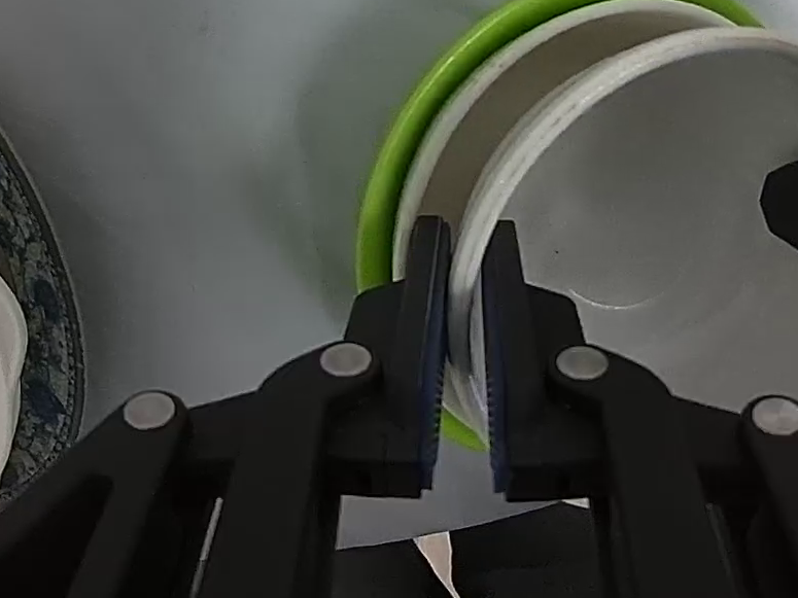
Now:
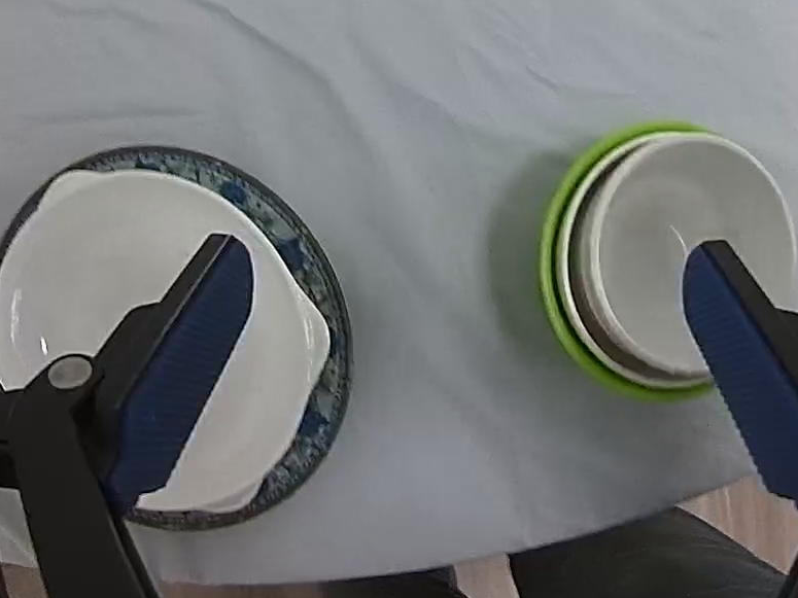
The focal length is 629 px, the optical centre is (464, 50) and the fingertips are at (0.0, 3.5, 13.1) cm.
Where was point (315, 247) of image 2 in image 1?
[7, 154]
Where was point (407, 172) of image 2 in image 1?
[162, 11]
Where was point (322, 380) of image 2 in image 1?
[41, 354]
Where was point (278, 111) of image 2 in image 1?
out of view
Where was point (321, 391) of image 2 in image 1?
[46, 368]
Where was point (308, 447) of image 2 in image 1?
[50, 437]
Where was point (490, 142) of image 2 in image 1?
out of view
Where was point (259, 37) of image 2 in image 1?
out of view
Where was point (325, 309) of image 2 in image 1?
[31, 250]
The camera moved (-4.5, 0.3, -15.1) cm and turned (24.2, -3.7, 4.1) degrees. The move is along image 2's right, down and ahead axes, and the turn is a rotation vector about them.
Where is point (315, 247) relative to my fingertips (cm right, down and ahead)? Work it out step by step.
In image 1: (7, 154)
Lens distortion: too large to triangulate
Estimated depth ~ 27.8 cm
Right of the camera ~ -7.0 cm
Down from the camera ~ 9.2 cm
From the fingertips = (right, down, depth) - fingertips = (-7.0, 9.2, 27.8) - (0.0, 3.5, 13.1) = (-7.0, 5.7, 14.7) cm
Between the fingers? no
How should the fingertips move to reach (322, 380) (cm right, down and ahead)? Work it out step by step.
In image 1: (41, 354)
Lens distortion: too large to triangulate
Estimated depth ~ 24.4 cm
Right of the camera ~ -6.2 cm
Down from the camera ~ 14.5 cm
From the fingertips = (right, down, depth) - fingertips = (-6.2, 14.5, 24.4) - (0.0, 3.5, 13.1) = (-6.2, 11.0, 11.3) cm
Between the fingers? no
